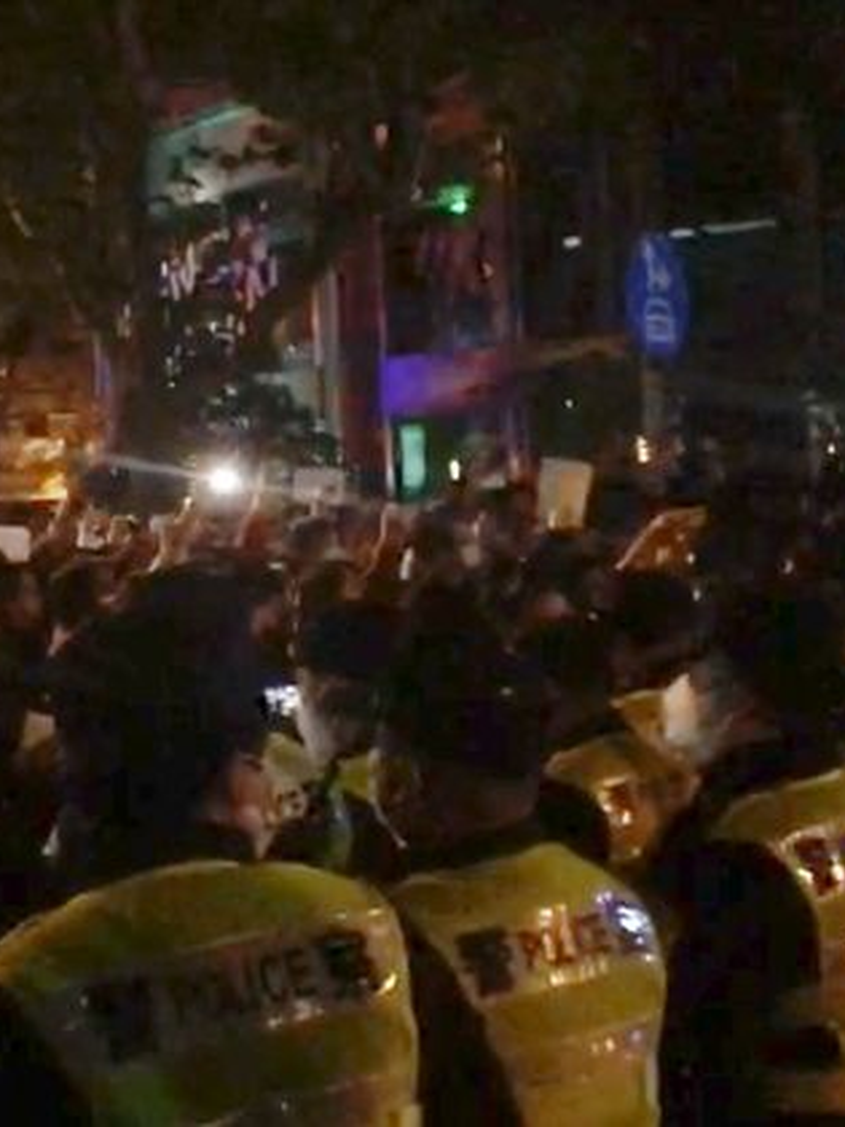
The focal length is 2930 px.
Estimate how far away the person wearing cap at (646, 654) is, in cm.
648.8
